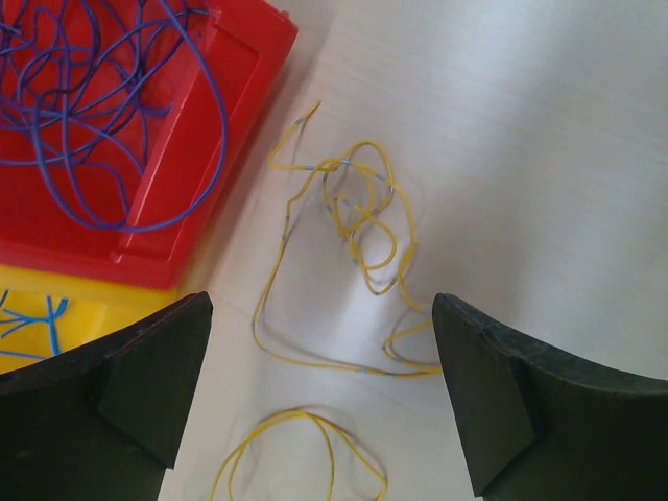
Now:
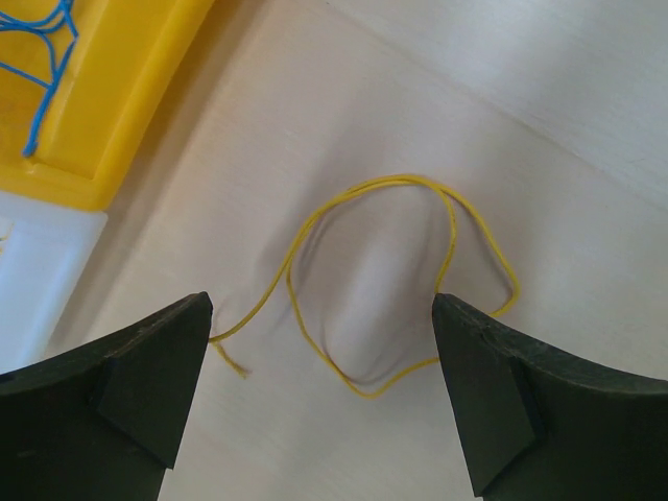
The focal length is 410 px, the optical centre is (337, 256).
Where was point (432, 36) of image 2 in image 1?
[314, 339]
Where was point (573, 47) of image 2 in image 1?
[408, 354]
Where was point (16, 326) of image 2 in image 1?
out of view
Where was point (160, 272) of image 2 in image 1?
hidden
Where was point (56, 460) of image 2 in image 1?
on the gripper
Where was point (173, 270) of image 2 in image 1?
hidden
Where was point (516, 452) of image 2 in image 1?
on the gripper
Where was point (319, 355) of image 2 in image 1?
out of view
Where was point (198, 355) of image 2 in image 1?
on the gripper
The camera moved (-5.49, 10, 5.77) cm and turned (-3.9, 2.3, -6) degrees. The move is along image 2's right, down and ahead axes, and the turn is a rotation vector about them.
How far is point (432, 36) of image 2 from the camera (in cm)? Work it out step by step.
Match in image 1: (314, 339)
Lens distortion: small
Without the rotation = (314, 339) rotated by (3.9, -2.3, 6) degrees = (291, 307)
Shift in y = 307 − 36 = 271 px
Pixels from centre = 307 − 256 = 51 px
Depth = (focal length × move down − pixels from centre × move ahead) / shift = (410 × 10 − 51 × 5.77) / 271 = (4100 − 294.27) / 271 = 3805.73 / 271 = 14.0 cm
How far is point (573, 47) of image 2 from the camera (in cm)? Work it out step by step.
Match in image 1: (408, 354)
Lens distortion: small
Without the rotation = (408, 354) rotated by (3.9, -2.3, 6) degrees = (381, 330)
Shift in y = 330 − 47 = 283 px
Pixels from centre = 330 − 256 = 74 px
Depth = (focal length × move down − pixels from centre × move ahead) / shift = (410 × 10 − 74 × 5.77) / 283 = (4100 − 426.98) / 283 = 3673.02 / 283 = 13.0 cm
